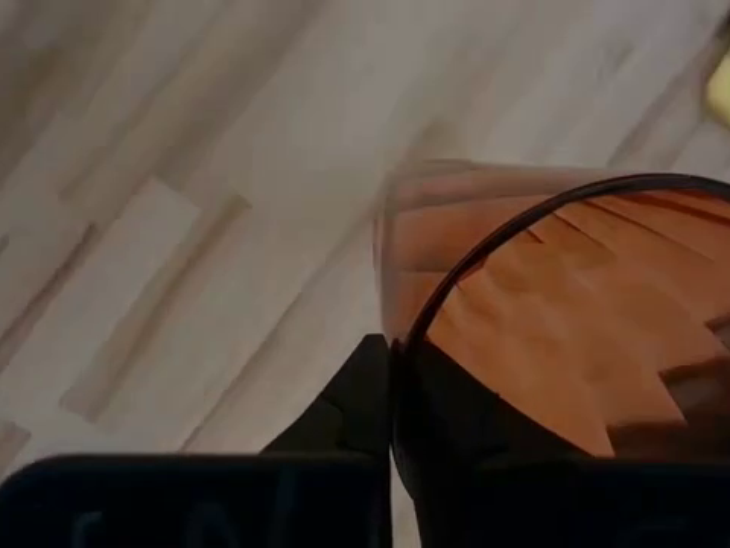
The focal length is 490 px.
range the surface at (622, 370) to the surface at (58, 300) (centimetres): 35.1
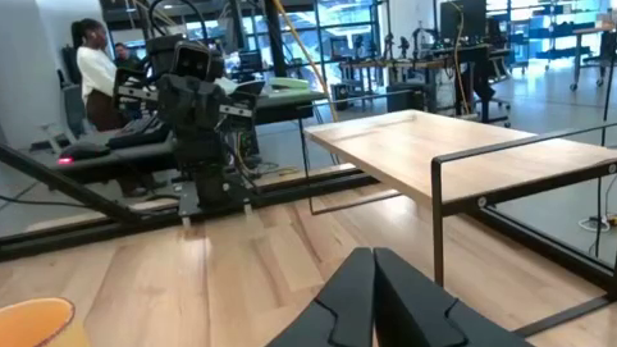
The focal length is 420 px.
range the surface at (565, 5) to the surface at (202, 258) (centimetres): 419.2
